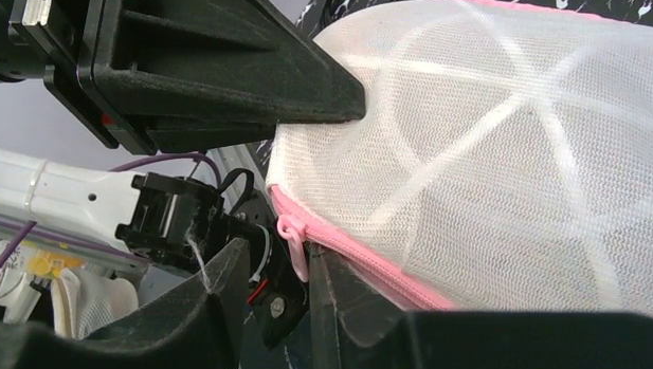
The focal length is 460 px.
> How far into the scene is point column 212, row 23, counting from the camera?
approx. 151mm
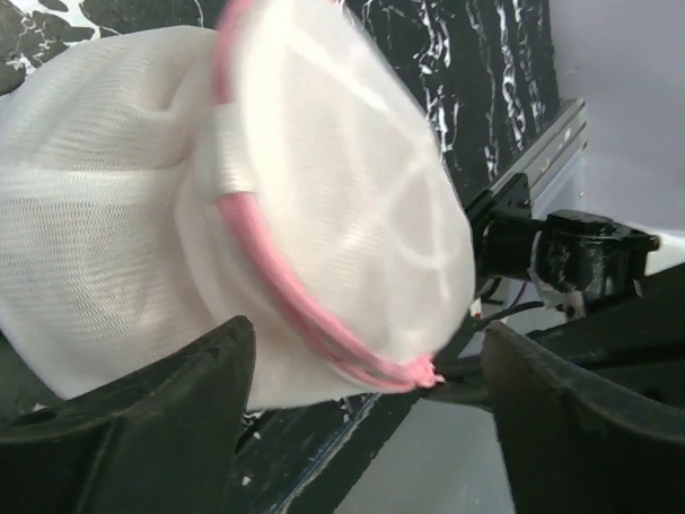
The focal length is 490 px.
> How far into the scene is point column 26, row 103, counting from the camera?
approx. 180mm
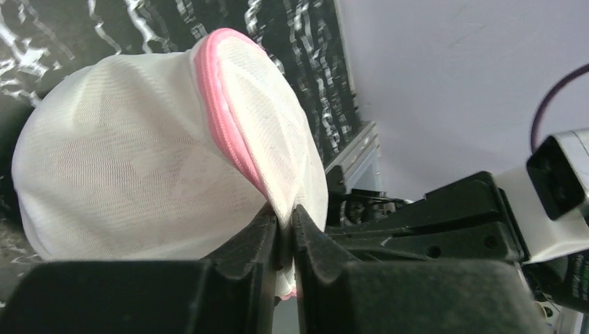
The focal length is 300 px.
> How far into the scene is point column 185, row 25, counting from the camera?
approx. 313mm
